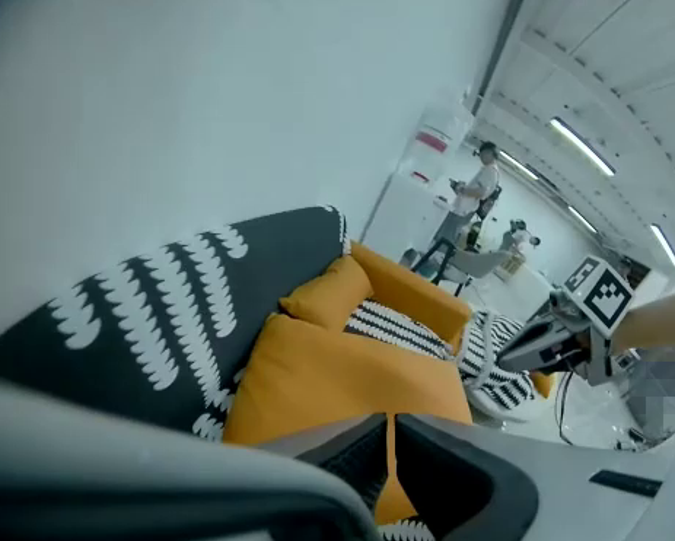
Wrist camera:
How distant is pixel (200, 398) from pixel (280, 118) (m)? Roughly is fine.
0.51
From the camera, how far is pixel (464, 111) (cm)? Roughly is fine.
103
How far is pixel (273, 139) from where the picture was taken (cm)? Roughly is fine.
41
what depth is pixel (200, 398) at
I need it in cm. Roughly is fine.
32
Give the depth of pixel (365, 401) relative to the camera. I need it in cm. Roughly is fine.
36
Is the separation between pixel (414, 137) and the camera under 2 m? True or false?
true
